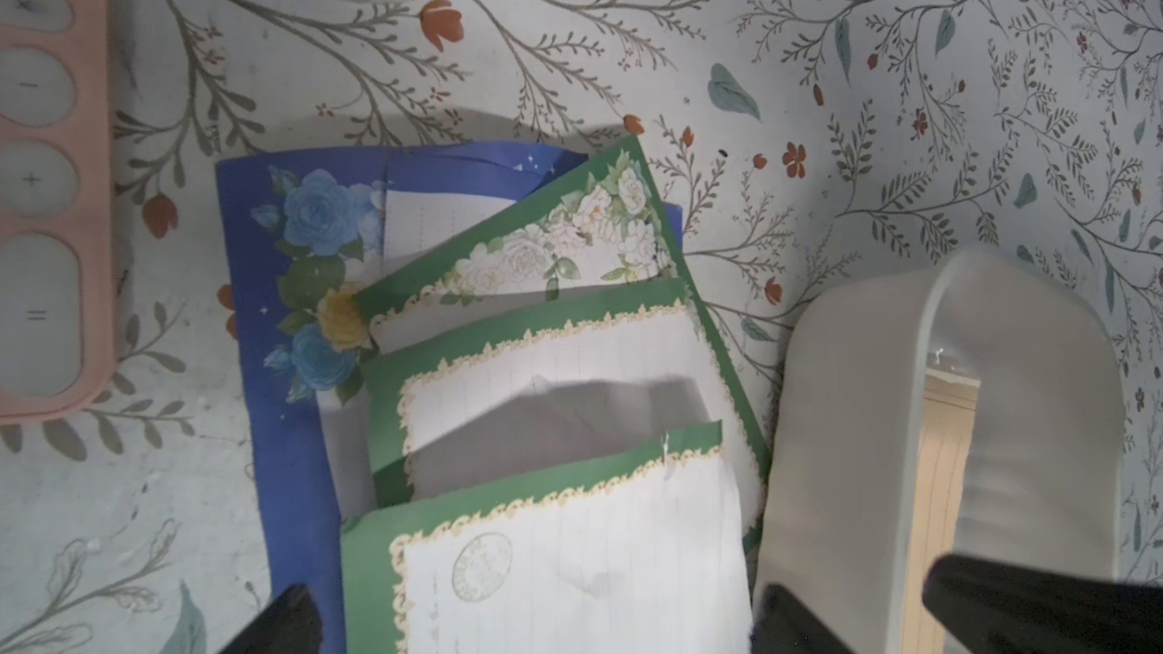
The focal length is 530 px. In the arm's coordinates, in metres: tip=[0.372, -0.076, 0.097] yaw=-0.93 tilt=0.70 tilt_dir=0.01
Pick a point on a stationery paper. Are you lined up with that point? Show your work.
Stationery paper: pixel (542, 595)
Where the gripper would land, going straight down: (440, 520)
Offset right in the image ~ 0.032 m
Offset up in the image ~ -0.025 m
Image right, in the arm's axes = (cos(yaw), sin(yaw)) = (cos(-0.93), sin(-0.93)) = (0.598, -0.802)
Image up, in the arm's axes = (-sin(yaw), cos(yaw)) = (0.802, 0.598)
Move = offset right * image right + offset up * image up = 0.032 * (0.598, -0.802) + (-0.025) * (0.802, 0.598) = (-0.001, -0.041) m
Goal = tip + move = (0.372, -0.076) + (-0.001, -0.041) = (0.371, -0.117) m
Length of the move = sqrt((-0.001)**2 + (-0.041)**2) = 0.041 m
Lined up (within 0.02 m)? 0.041 >= 0.02, so no
